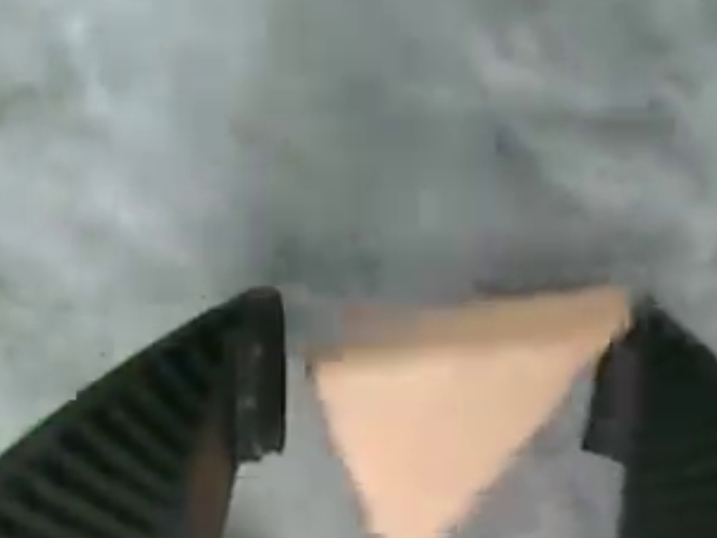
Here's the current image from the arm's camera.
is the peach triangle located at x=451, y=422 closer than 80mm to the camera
No
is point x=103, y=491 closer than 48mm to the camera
No
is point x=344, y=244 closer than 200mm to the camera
Yes
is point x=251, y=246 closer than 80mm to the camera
No
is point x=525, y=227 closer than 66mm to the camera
No
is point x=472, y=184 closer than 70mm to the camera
No
